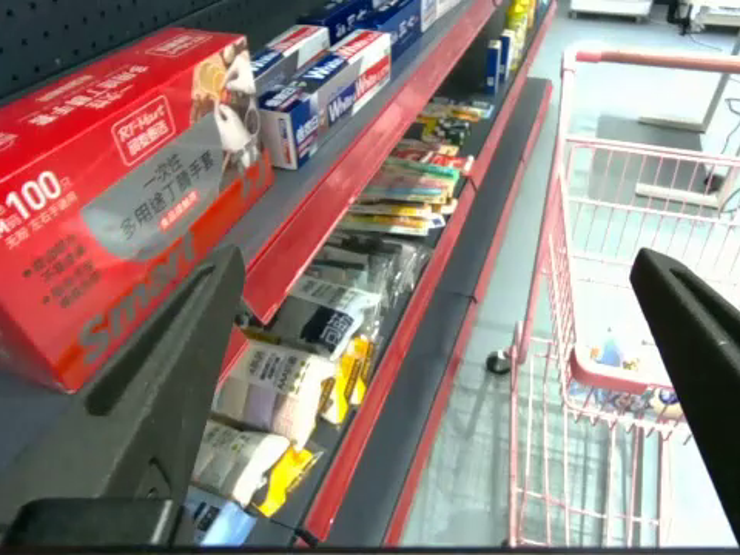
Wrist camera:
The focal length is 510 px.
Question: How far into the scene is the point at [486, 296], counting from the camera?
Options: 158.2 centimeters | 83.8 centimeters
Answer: 158.2 centimeters

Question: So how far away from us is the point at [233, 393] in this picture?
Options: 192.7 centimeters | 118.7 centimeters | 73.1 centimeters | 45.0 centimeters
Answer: 73.1 centimeters

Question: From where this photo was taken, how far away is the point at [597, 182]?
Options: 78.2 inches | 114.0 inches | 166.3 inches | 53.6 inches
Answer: 78.2 inches

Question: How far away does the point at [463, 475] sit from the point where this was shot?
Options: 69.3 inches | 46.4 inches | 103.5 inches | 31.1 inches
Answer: 46.4 inches

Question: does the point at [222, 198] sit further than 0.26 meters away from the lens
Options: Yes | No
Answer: Yes

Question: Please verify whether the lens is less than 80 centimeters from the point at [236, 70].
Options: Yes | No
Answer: Yes

